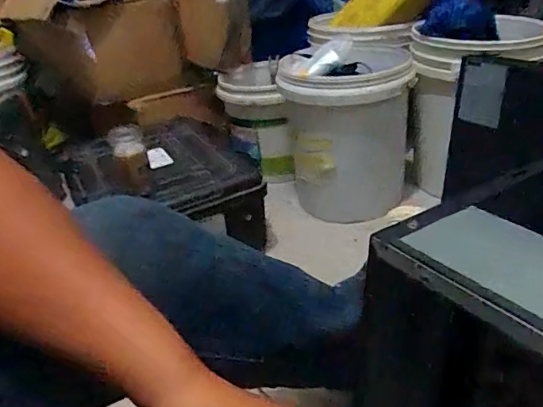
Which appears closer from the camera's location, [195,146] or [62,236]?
[62,236]

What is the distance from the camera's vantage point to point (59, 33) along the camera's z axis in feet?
4.065

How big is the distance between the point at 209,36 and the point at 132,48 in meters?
0.196

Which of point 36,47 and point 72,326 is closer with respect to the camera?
point 72,326

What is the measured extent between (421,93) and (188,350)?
868mm

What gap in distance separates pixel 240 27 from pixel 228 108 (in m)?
0.250

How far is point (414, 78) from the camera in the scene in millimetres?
963

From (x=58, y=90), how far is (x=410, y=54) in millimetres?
879

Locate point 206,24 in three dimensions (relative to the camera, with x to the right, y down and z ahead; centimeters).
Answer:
(-15.9, -45.3, 121.6)

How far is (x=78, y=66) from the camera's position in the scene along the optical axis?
1253mm

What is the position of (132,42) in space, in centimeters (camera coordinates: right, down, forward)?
(-34.1, -40.5, 123.5)

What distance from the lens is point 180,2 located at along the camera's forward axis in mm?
1187

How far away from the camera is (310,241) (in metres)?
1.088

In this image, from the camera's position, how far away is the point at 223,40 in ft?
4.011

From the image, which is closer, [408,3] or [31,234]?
[31,234]

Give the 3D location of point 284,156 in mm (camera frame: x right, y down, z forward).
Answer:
(35, -116, 1171)

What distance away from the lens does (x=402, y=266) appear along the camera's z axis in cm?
26.7

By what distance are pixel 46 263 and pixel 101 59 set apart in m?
1.050

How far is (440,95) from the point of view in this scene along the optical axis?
3.249 feet

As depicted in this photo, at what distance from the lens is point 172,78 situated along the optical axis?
1.249 metres

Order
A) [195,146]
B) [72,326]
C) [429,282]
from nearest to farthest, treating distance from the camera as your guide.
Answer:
[429,282], [72,326], [195,146]

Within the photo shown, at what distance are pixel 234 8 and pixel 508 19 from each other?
698 millimetres

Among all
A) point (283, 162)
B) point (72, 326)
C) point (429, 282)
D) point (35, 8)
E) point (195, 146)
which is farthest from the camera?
point (35, 8)
